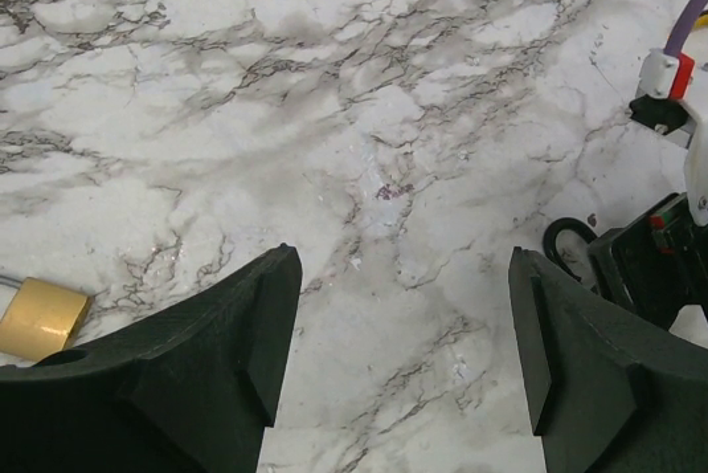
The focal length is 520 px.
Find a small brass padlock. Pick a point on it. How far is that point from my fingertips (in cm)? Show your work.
Where the fingertips would meet: pixel (404, 261), depth ~ 14.9 cm
Small brass padlock: pixel (43, 321), depth ~ 25.4 cm
Forward = object depth - fingertip depth = 25.4 - 14.9 = 10.5 cm
Right of the fingertips ~ -18.4 cm
Down from the fingertips ~ 4.3 cm
Distance = sqrt(forward**2 + right**2 + down**2) = sqrt(10.5**2 + (-18.4)**2 + 4.3**2) = 21.6 cm
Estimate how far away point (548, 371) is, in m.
0.105
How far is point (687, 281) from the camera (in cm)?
25.0
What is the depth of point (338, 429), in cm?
29.9
